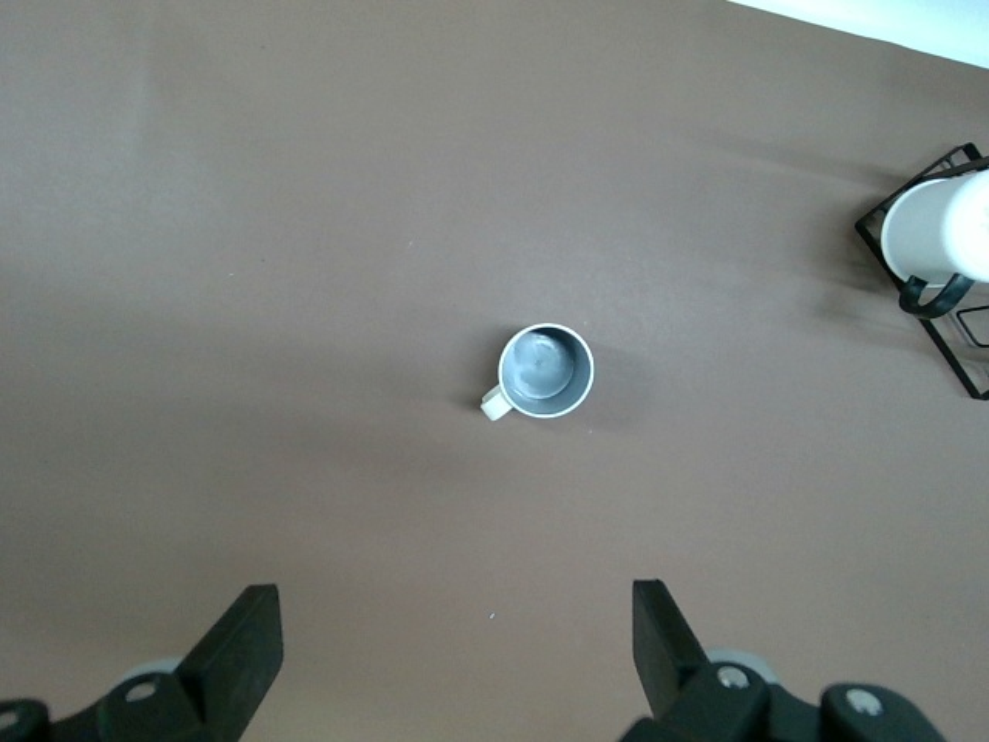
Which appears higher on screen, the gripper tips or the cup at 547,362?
The cup at 547,362 is higher in the frame.
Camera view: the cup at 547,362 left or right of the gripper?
The cup at 547,362 lies to the gripper's right.
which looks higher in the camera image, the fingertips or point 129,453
Point 129,453 is higher in the camera image.
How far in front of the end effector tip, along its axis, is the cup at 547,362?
In the gripper's forward direction, the gap from the tips to the cup at 547,362 measures 44.1 centimeters.
